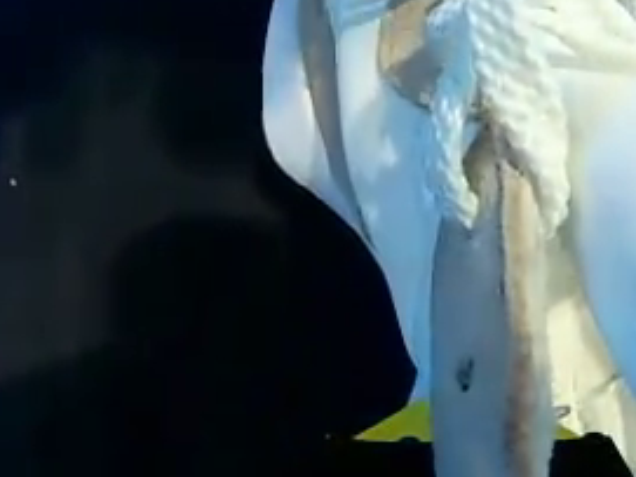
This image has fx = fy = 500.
Query: Tell me how far into the scene point column 210, row 468 sits, measured from the camera. Report lengths in millimetres. Leave out the unit.
Result: 179
Query: Say the depth of point column 62, row 184. Report lengths in millimetres. Leave out the unit.
Result: 189
Query: In this picture, how far from the camera is point column 205, row 12? Report lengths in millimetres. Leave out the unit.
Result: 203
